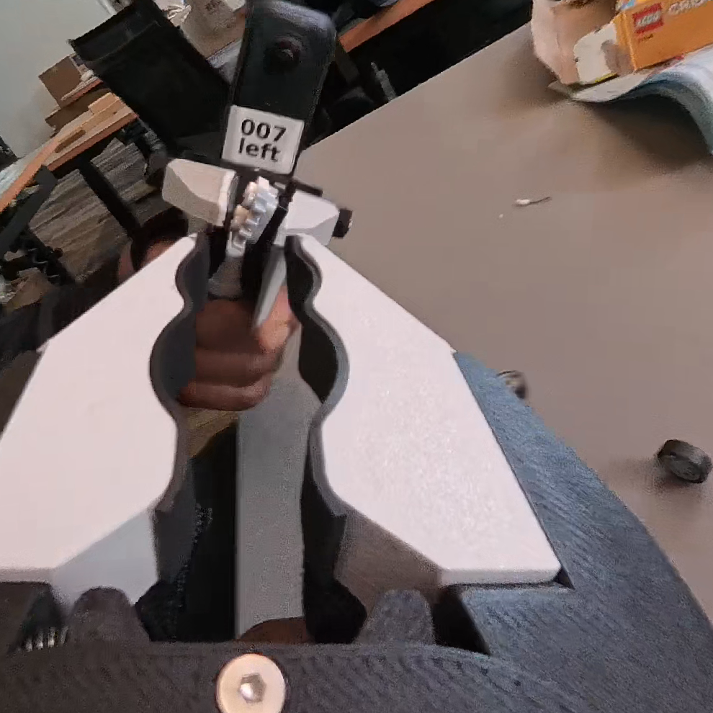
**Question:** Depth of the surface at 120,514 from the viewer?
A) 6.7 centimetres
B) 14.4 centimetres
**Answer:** A)

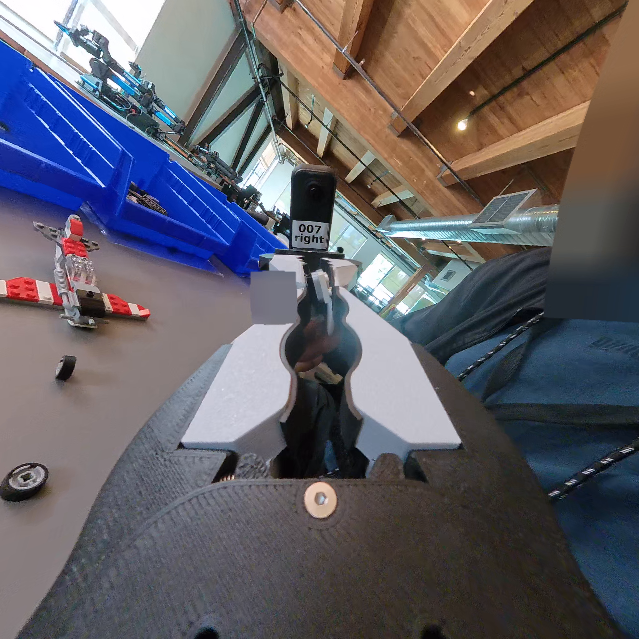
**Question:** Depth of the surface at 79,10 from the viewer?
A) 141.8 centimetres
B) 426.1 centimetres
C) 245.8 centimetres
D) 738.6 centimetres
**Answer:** C)

